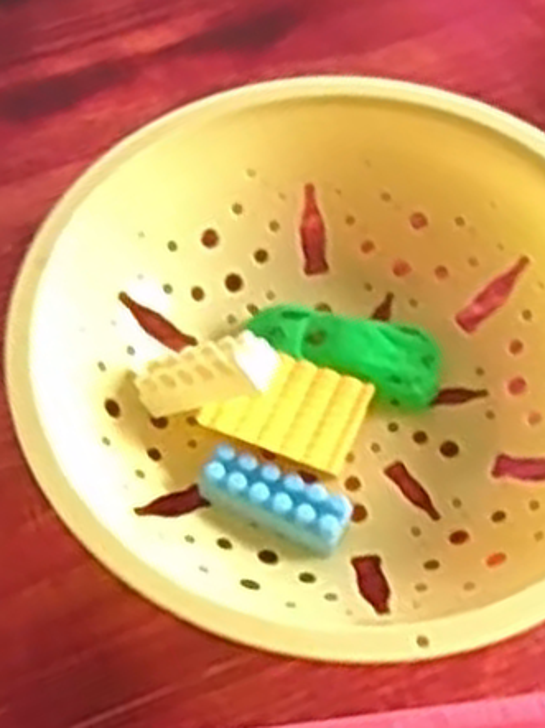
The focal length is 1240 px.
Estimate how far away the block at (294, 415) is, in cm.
50.7
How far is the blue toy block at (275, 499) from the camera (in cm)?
48.9
